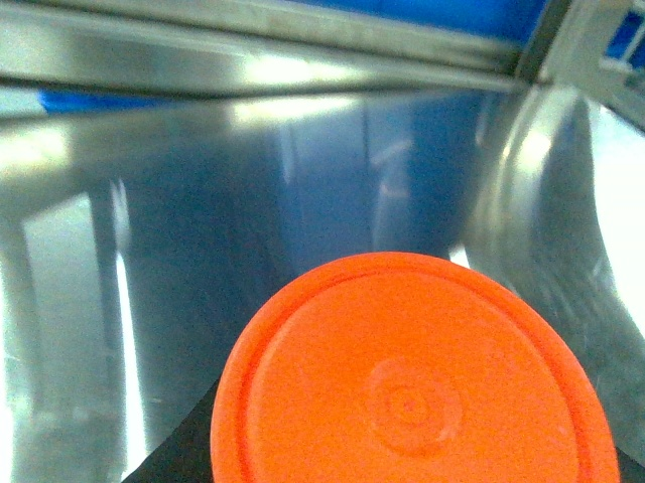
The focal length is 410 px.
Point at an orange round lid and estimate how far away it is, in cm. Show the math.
Position in the image: (469, 410)
Opposite edges: (226, 367), (581, 367)
Size in pixels = 581 - 226 = 355 px
True size ≈ 5.7 cm
Distance from the camera = focal length · true size / size in pixels = 410 · 5.7 / 355 = 6.6 cm
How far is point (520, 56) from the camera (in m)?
0.454
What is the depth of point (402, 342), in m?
0.064
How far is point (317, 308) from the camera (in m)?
0.066
